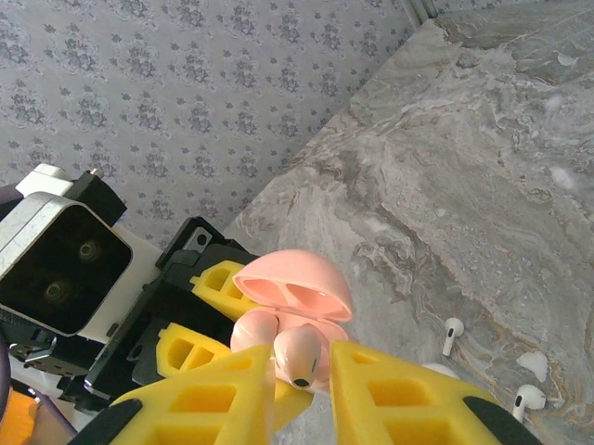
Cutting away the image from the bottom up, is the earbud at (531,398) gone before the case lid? yes
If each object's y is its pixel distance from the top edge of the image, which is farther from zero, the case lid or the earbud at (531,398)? the earbud
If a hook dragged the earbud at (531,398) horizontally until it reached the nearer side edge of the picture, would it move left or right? right
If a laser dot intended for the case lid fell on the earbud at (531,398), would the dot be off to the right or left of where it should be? right
